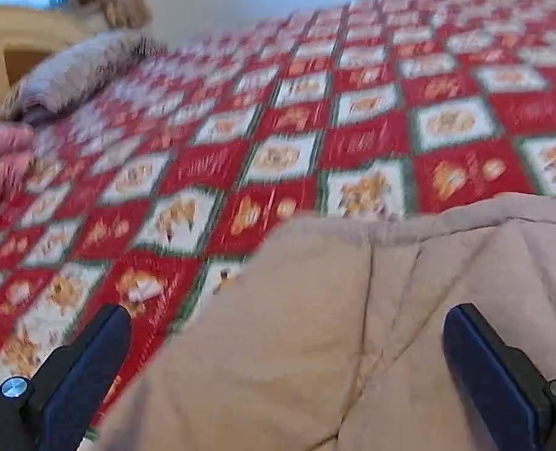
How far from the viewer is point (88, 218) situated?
17.01 inches

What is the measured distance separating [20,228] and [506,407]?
0.608m

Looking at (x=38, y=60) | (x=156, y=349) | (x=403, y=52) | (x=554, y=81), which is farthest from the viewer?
(x=38, y=60)

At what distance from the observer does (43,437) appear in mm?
58

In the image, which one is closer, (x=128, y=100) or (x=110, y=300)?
(x=110, y=300)

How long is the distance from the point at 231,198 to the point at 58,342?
217mm

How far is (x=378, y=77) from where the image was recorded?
1.664 feet

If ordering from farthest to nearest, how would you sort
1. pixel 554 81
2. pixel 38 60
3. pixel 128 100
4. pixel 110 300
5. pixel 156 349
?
pixel 38 60 > pixel 128 100 > pixel 554 81 > pixel 110 300 > pixel 156 349

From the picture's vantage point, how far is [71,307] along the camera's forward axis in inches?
12.13

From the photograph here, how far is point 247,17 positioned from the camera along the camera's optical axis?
6.134 feet

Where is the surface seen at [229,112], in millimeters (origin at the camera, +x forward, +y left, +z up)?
(556, 73, 170)

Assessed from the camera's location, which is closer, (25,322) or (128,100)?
(25,322)

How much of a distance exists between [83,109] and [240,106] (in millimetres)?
667

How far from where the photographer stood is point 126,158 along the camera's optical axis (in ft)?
1.729

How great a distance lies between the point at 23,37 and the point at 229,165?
127.4 centimetres

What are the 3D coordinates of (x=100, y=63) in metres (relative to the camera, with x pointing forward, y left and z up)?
(1.085, 0.594, 0.525)

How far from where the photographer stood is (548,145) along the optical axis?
281mm

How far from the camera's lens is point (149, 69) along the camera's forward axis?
111.2cm

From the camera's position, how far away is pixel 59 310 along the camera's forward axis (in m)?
0.309

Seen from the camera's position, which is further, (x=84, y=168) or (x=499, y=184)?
(x=84, y=168)

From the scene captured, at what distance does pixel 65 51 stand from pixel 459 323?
1.425m

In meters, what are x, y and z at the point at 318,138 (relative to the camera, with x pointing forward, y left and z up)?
(0.422, -0.045, 0.098)

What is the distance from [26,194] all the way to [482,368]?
0.712 meters
